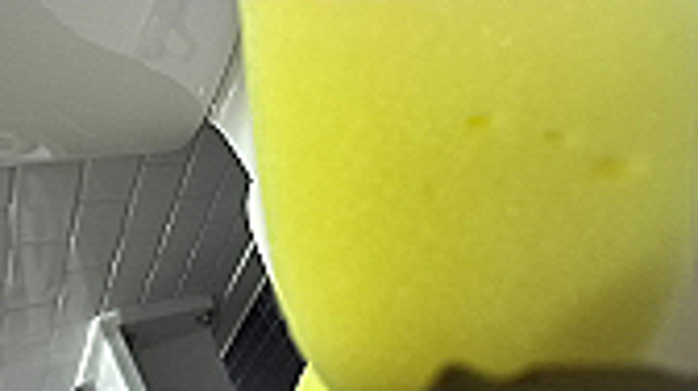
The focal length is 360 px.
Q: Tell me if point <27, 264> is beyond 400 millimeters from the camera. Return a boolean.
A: True
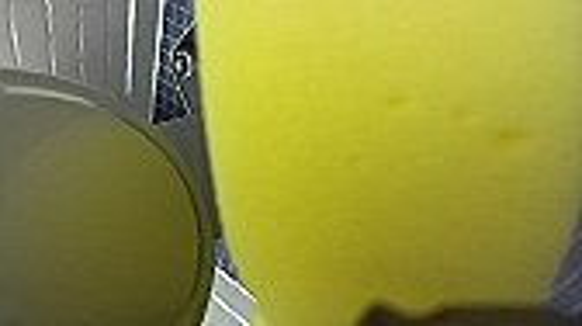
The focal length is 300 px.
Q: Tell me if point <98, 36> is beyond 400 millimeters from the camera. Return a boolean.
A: True
